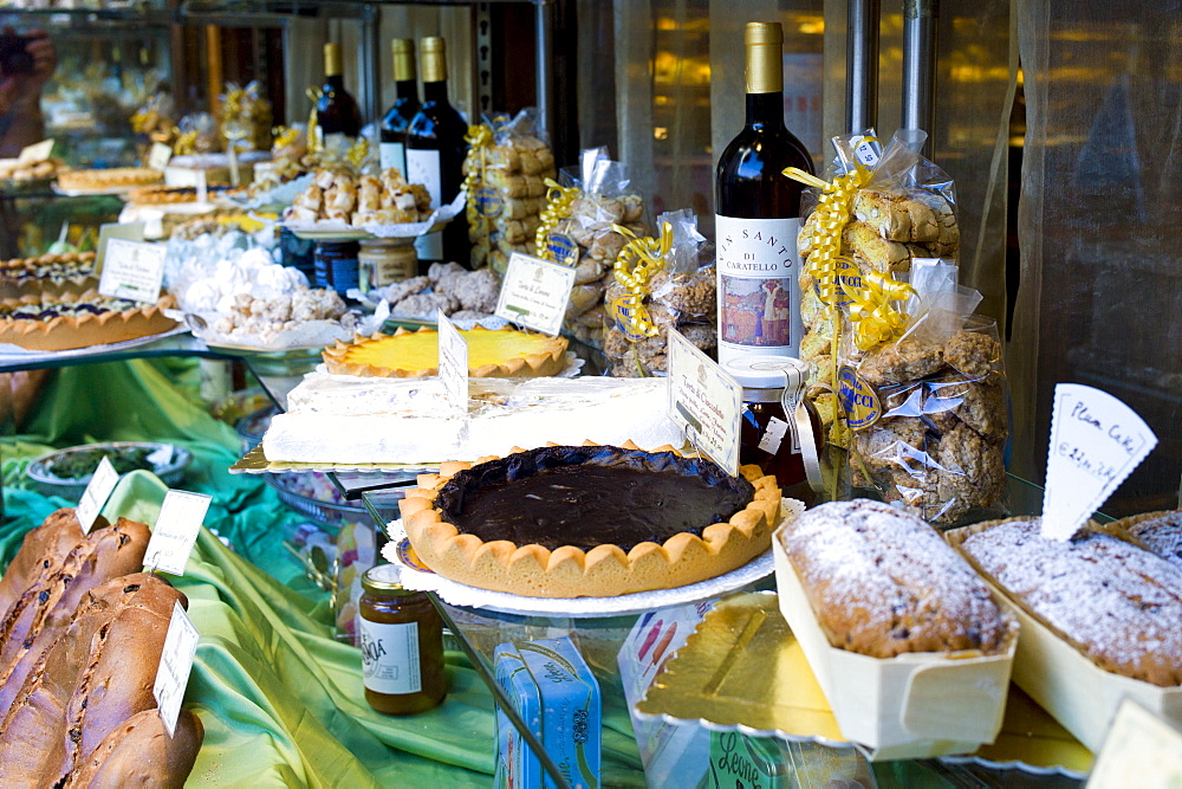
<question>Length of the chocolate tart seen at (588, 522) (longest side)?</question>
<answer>I'd guess 0.27 m.</answer>
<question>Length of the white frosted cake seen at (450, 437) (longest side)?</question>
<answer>I'd guess 0.35 m.</answer>
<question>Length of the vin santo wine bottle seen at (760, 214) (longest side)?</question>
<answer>I'd guess 0.28 m.</answer>
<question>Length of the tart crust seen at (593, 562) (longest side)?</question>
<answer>I'd guess 0.25 m.</answer>
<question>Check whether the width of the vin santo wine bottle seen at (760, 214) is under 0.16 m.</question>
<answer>Yes.</answer>
